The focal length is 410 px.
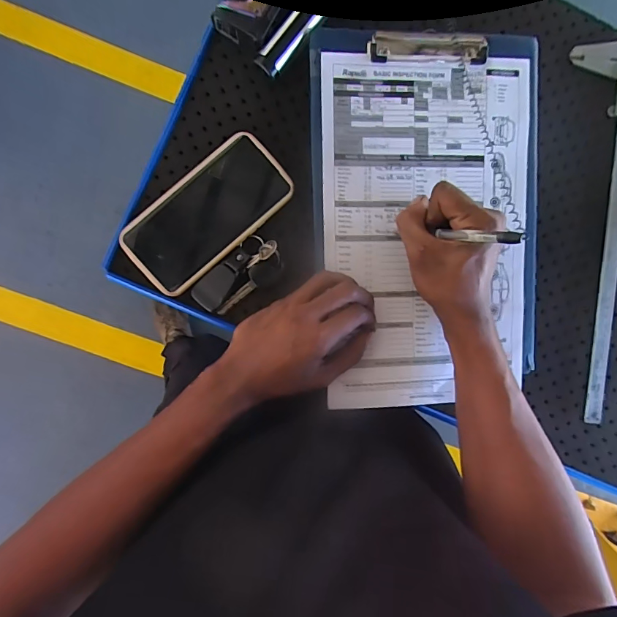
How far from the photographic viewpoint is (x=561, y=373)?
17.53 inches

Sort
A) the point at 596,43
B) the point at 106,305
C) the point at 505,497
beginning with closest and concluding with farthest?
the point at 505,497
the point at 596,43
the point at 106,305

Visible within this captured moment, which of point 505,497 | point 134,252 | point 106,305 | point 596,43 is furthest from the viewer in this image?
point 106,305

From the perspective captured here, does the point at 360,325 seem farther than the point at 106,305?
No

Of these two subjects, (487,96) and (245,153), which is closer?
(487,96)

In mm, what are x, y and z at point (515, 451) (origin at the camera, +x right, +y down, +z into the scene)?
(170, 118, 335)

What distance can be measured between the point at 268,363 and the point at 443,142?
0.277 metres

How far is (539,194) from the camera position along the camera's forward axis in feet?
1.407

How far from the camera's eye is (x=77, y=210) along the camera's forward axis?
1297mm

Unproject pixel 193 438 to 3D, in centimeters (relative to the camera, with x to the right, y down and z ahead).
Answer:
(-9.9, 11.2, 34.9)

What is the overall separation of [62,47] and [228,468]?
1590 mm

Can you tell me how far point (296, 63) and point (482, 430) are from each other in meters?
0.394

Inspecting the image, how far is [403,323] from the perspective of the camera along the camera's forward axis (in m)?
0.421

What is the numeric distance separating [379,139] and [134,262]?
0.874 ft

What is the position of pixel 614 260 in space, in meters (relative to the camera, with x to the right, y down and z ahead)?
(0.326, -0.051, 0.433)

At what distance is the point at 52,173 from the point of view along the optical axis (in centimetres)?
129.7

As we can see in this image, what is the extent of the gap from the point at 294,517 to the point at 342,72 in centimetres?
38.9

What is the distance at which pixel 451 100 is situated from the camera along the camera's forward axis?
1.330 feet

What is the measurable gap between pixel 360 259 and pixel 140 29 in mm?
1686

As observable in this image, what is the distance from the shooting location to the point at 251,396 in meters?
0.367

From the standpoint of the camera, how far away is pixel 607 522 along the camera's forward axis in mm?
1432

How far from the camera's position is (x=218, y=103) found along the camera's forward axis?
413 mm

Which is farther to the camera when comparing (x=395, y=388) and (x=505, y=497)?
(x=395, y=388)
